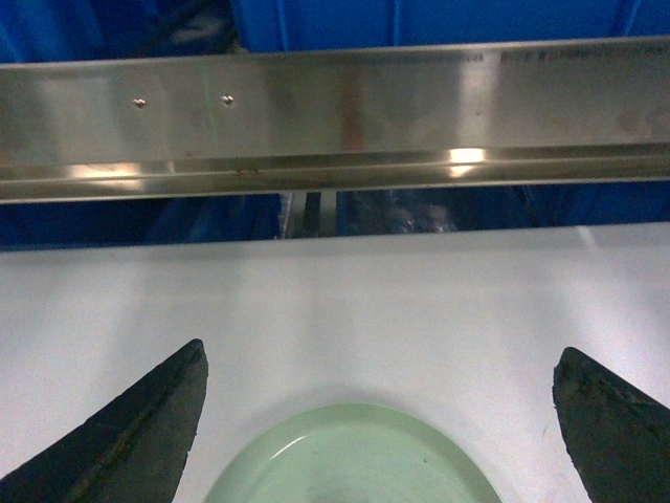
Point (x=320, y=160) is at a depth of 30.9cm.
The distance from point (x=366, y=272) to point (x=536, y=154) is 16.5cm.
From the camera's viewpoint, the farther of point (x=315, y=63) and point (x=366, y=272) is point (x=366, y=272).
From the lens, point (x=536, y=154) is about 30.3cm away.
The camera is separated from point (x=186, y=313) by 35.7cm.
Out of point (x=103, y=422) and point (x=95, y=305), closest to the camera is point (x=103, y=422).
